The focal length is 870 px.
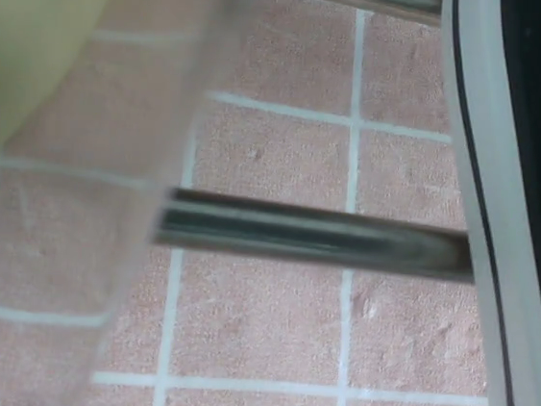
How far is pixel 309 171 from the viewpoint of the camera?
0.251 m

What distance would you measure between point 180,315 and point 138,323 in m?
0.011

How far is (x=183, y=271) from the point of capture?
0.235 meters

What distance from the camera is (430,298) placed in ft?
0.828

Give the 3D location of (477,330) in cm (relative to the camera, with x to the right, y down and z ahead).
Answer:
(6.1, 3.8, 25.5)

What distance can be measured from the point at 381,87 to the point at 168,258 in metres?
0.083

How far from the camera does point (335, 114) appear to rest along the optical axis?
256mm

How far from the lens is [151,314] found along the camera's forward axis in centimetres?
23.0

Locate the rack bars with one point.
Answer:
(313, 238)

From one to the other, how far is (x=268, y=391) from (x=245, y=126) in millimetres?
74

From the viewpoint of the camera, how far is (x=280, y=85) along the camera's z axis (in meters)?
0.255

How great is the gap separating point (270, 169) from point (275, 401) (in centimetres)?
6.4

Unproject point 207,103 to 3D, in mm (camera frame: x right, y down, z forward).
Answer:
(-18, -28, 250)

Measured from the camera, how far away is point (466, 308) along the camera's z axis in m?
0.256

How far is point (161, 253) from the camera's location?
23.4 cm
